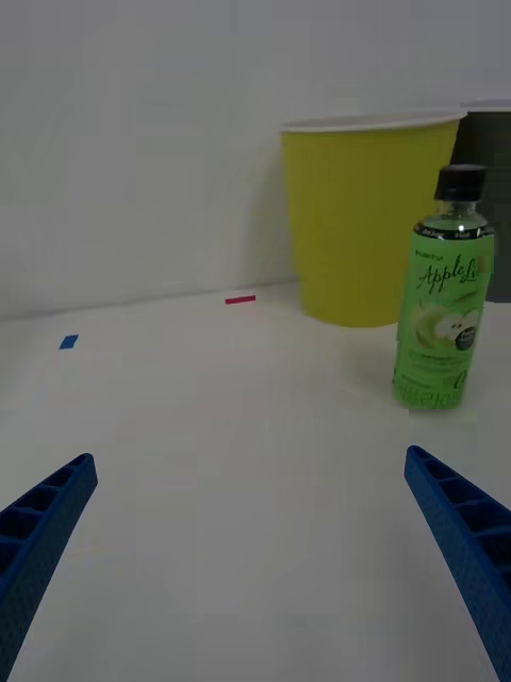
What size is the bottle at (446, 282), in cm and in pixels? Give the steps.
True span ≈ 19.8 cm
Edges: (430, 407), (463, 165)
Span in the image = √((463 − 430)² + (407 − 165)²) = 244 px
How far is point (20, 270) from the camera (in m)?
0.618
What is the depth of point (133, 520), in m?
0.308
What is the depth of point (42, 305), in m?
0.651
